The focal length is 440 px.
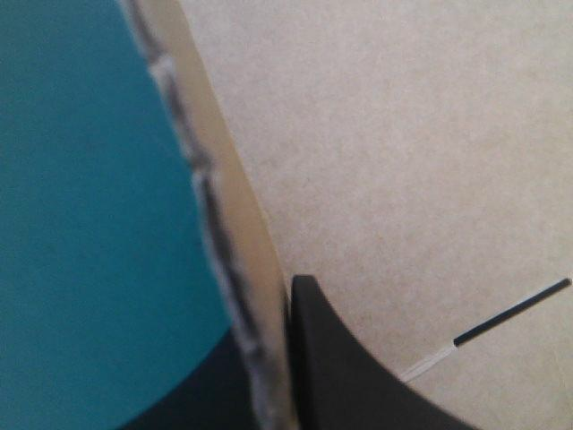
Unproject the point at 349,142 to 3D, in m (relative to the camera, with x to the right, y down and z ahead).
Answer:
(0.033, -0.025, 0.219)

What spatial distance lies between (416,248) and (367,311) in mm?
43

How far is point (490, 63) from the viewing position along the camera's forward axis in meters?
0.20

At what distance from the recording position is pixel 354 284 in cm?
23.3

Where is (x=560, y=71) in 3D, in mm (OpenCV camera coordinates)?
(121, -53, 195)

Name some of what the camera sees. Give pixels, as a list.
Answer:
- teal-green table cover (81, 225)

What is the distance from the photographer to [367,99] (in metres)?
0.21

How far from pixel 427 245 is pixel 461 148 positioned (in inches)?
1.99

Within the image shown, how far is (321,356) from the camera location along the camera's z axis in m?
0.08

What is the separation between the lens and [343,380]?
0.07 m

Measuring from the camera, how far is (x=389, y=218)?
8.76 inches

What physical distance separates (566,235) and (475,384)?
89 millimetres

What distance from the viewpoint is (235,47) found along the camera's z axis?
22.0 cm

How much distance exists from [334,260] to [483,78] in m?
0.11

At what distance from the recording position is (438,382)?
0.23 m
